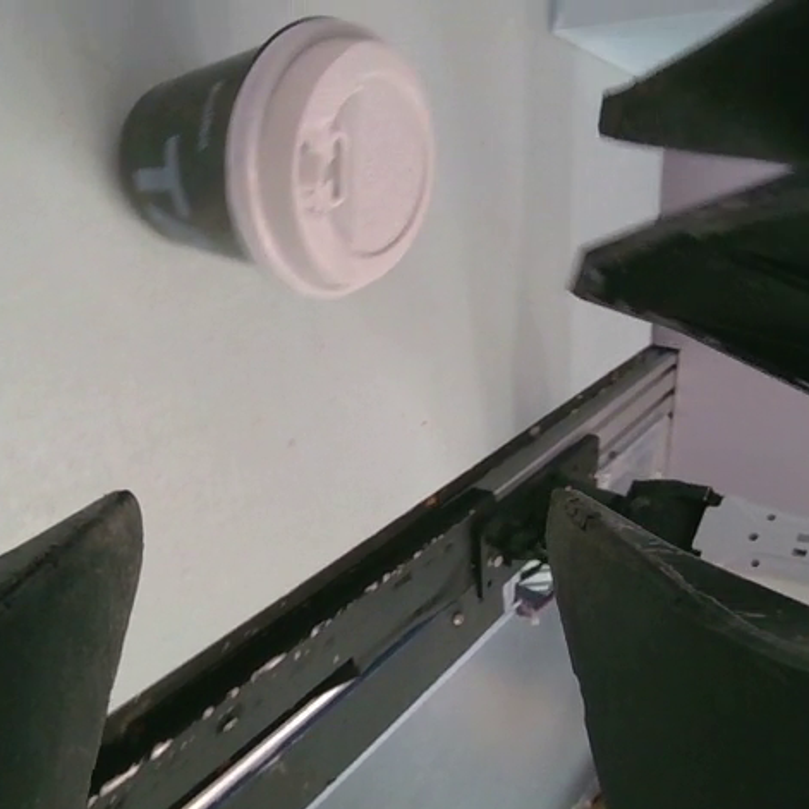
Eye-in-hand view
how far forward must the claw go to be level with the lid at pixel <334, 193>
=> approx. 12.5 cm
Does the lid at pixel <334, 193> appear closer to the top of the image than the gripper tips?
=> yes
